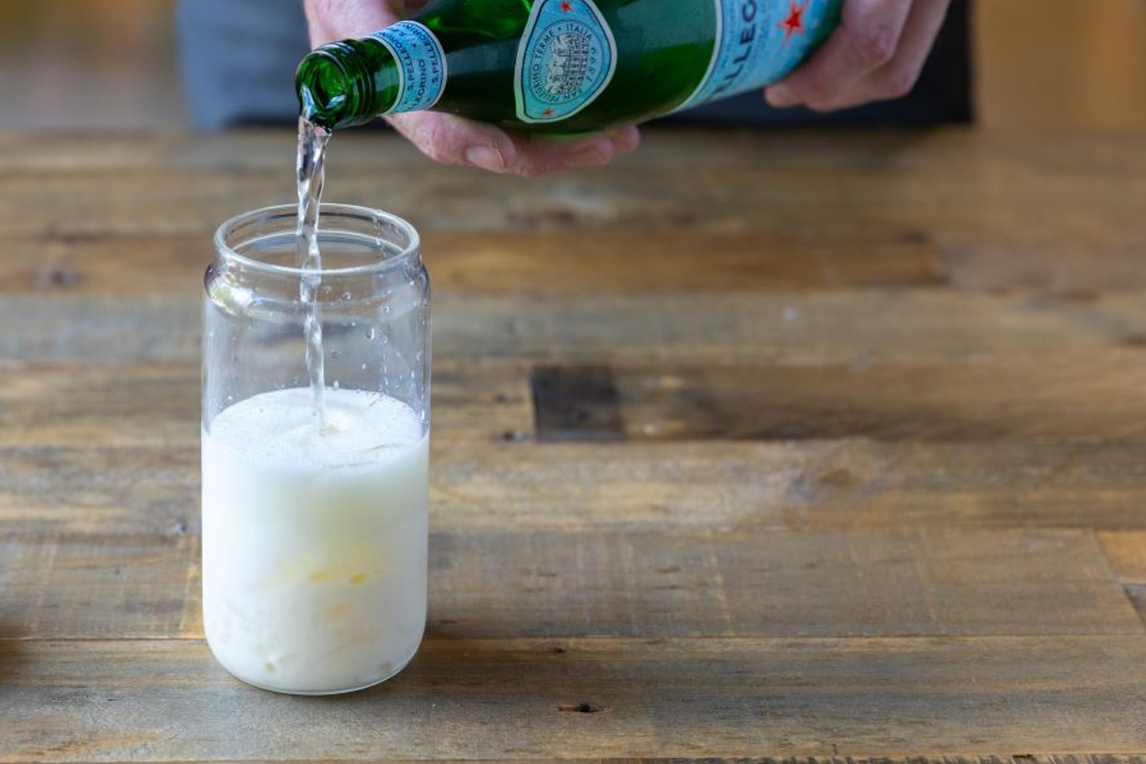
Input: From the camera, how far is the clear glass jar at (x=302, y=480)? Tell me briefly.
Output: 1.05m.
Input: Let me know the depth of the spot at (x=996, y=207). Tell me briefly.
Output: Estimated at 1.53m.
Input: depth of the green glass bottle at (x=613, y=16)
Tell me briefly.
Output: Its depth is about 1.19m.
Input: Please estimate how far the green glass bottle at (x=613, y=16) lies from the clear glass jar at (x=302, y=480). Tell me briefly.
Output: roughly 0.26m
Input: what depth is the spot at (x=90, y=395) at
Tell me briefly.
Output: It's roughly 1.30m from the lens.
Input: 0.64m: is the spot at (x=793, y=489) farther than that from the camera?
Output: Yes.
